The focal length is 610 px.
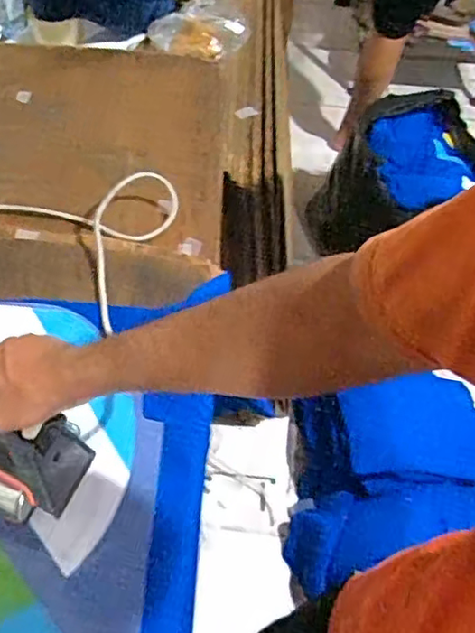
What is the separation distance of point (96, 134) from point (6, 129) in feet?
0.472

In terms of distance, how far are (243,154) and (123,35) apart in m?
0.370

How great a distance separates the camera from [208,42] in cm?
105.7

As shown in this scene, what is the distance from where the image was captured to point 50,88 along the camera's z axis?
906 mm

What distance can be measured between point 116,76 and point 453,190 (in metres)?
1.087

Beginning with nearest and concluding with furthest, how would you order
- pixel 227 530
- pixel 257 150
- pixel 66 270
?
pixel 66 270
pixel 257 150
pixel 227 530

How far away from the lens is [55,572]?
1.823 feet

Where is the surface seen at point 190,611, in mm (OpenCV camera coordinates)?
(-50, 267, 598)

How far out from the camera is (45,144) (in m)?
0.888

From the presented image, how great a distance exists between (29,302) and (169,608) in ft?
1.171

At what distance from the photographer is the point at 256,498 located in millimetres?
1442

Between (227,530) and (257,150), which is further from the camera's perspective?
(227,530)

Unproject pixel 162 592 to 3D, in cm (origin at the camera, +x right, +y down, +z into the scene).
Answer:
(-7.4, 24.7, 58.5)

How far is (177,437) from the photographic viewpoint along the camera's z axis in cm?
63.8

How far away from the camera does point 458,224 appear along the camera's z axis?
0.318 m

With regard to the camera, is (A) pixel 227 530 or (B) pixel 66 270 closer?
(B) pixel 66 270

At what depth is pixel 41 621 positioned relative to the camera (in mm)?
535

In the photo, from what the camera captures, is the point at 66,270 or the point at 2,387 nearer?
the point at 2,387

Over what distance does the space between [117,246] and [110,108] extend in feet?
0.874

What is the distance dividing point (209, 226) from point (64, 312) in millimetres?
232

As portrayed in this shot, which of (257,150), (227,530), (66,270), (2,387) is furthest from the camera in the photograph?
(227,530)

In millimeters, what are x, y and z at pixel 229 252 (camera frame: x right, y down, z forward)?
(-19, -112, 995)

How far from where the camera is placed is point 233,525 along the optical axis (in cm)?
141.3
